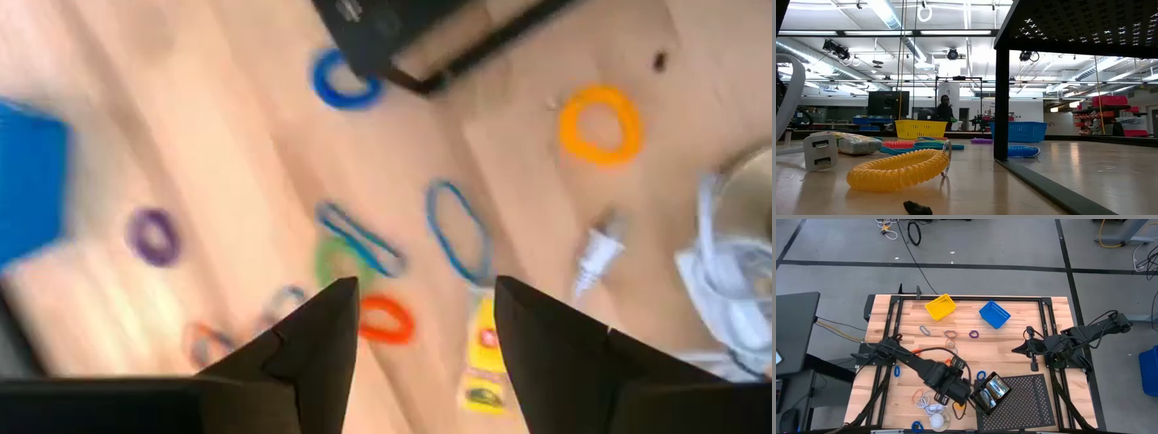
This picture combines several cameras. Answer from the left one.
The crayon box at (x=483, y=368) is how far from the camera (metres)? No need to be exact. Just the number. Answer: 0.30
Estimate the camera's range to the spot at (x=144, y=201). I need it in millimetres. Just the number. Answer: 394
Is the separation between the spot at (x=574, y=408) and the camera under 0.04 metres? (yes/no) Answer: No
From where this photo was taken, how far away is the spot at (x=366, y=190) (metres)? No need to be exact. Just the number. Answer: 0.33
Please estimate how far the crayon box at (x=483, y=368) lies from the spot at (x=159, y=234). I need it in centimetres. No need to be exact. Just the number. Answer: 31
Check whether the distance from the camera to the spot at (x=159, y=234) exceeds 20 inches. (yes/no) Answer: No
